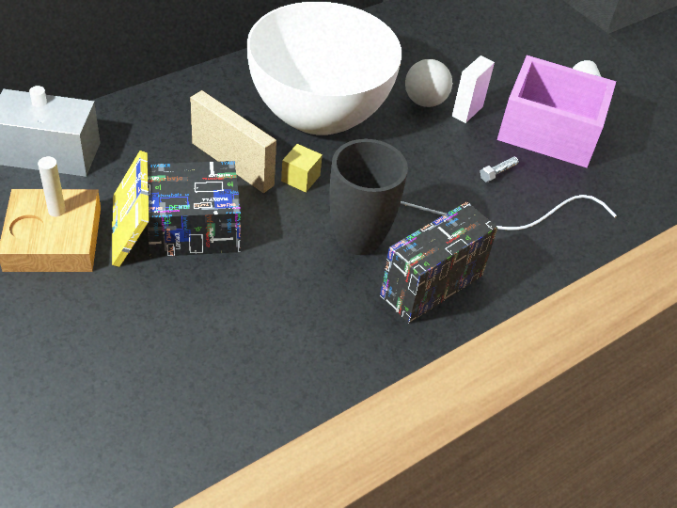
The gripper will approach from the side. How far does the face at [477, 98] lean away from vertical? 0 degrees
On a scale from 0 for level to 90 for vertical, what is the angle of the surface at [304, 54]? 59 degrees
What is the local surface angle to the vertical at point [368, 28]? 7 degrees
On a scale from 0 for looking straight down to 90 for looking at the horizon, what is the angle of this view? 41 degrees
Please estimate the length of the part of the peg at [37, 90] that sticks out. 0.6 inches
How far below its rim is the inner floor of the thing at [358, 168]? 4.1 inches
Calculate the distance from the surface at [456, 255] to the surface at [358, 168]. 5.6 inches
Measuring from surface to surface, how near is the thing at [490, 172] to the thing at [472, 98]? 3.1 inches
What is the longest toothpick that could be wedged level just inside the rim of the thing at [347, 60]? 6.6 inches
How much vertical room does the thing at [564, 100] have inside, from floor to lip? 2.1 inches
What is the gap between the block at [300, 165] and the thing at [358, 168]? 2.1 inches
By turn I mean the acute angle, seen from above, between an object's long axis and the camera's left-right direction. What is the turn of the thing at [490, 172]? 36 degrees
